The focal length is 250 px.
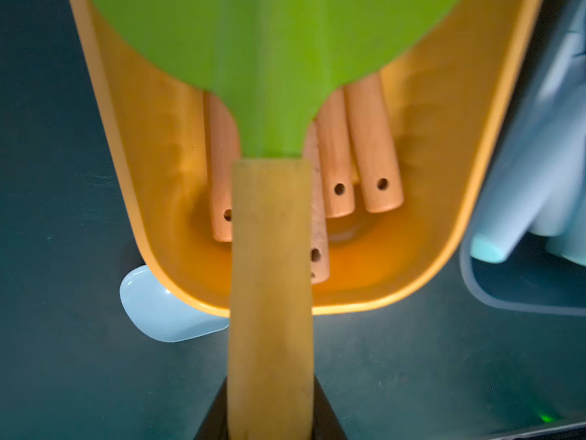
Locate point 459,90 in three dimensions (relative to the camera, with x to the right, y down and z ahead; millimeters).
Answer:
(80, -59, 132)

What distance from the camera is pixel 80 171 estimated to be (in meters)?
0.159

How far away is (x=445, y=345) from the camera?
0.272 metres

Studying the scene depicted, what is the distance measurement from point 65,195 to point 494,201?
28.0 cm

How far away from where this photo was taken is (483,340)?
27.6 centimetres

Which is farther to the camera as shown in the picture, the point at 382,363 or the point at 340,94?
the point at 382,363

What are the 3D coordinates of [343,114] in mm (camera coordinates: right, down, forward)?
(28, -57, 150)

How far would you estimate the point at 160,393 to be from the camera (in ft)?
0.809

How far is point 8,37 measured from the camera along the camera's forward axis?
13.0cm

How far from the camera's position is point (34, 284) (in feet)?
0.600

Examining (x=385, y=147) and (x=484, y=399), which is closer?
(x=385, y=147)

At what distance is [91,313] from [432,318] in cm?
32.3

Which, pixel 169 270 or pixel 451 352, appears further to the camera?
pixel 451 352

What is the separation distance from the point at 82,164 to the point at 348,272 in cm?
19.6

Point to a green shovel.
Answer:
(270,76)

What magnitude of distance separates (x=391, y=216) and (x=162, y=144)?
0.492 ft

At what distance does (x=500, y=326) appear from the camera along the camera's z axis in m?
0.271

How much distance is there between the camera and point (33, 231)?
16.8cm
